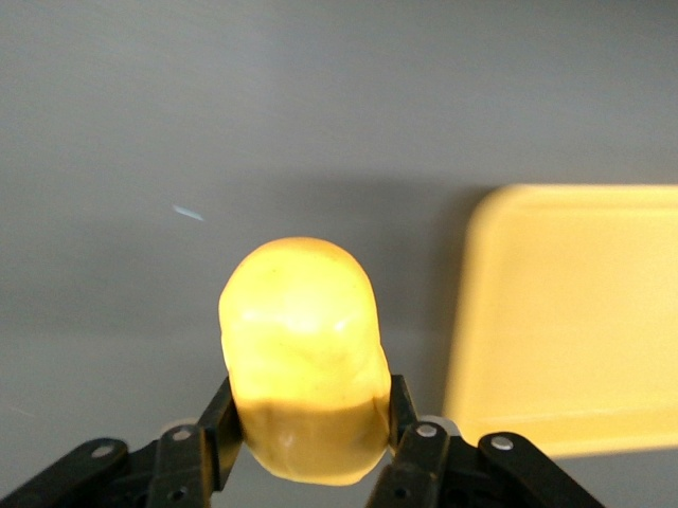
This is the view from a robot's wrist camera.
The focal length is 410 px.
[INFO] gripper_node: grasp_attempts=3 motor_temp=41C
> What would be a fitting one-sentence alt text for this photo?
A black robotic gripper holds a smooth, yellow, rounded object above a grey surface, with a yellow tray nearby.
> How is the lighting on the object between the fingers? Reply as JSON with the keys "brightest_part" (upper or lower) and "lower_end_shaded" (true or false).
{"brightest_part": "upper", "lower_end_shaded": true}
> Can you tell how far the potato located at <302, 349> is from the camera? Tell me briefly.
Roughly 12.3 cm.
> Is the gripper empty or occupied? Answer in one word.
Occupied
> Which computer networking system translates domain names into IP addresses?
DNS (Domain Name System)
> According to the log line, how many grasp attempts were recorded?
The log line recorded 3 grasp attempts.
